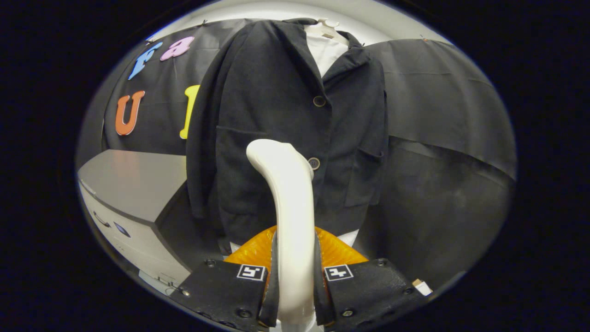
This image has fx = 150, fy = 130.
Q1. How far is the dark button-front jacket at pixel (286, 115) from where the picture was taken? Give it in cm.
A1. 21.6 centimeters

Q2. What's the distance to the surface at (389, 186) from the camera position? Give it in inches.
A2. 21.2 inches

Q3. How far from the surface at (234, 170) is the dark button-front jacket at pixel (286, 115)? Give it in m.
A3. 0.125 meters

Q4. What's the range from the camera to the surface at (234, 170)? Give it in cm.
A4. 21.2 centimeters

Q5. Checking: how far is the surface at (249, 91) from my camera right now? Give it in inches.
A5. 7.4 inches

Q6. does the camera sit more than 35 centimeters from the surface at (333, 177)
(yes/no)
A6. No

